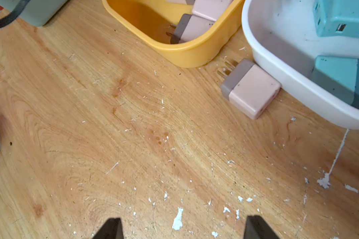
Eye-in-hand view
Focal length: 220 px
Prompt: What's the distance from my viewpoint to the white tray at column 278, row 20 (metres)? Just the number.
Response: 0.258

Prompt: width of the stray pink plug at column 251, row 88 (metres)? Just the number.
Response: 0.043

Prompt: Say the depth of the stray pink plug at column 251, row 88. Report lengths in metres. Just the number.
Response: 0.221

